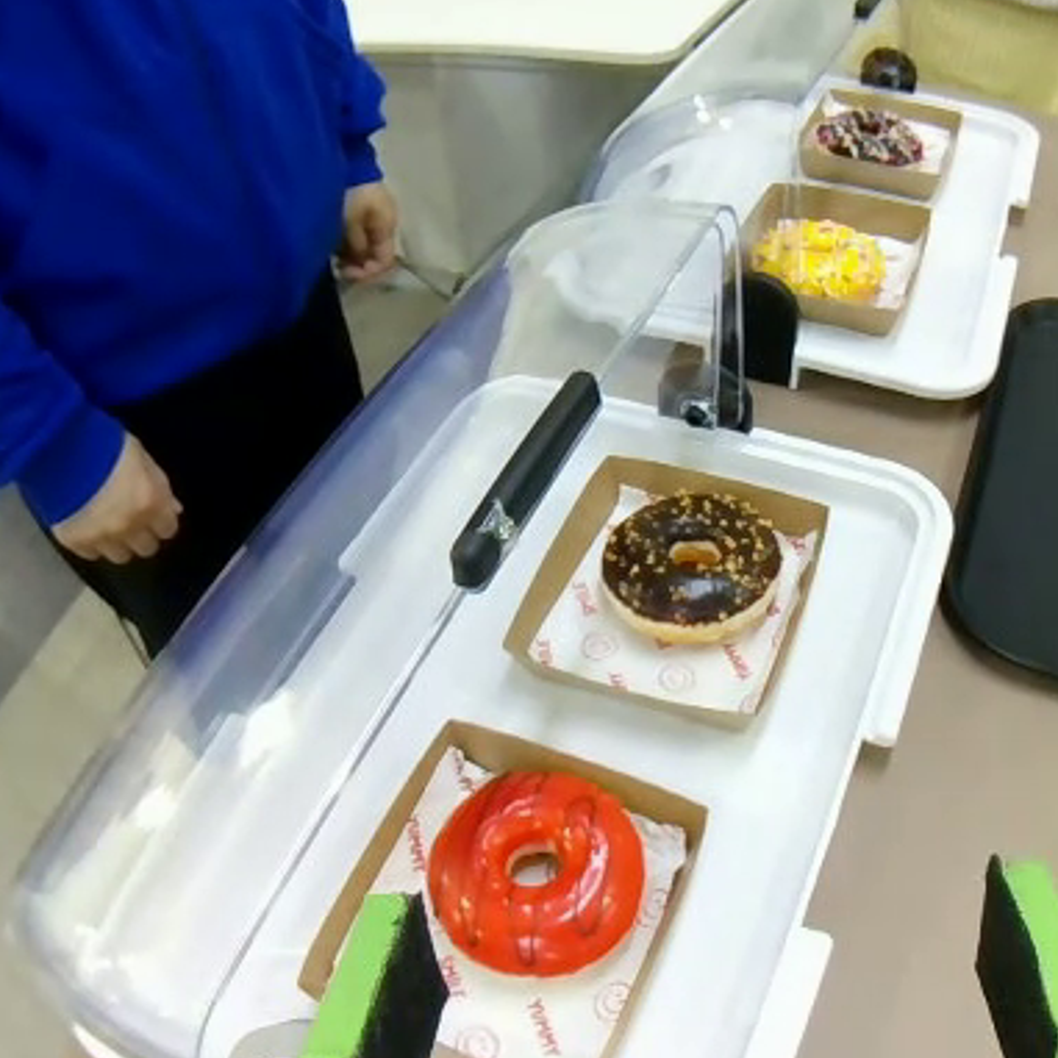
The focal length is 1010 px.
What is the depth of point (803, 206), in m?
0.76
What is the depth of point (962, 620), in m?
0.52
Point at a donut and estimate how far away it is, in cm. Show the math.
Position in the image: (553, 928)
Edges: (429, 874), (642, 874)
Size in the image = 642 − 429 = 213 px
Real size ≈ 9.0 cm
Depth = focal length × real size ÷ size in the image = 1010 × 9.0 ÷ 213 = 42.7 cm
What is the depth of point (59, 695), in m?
1.57
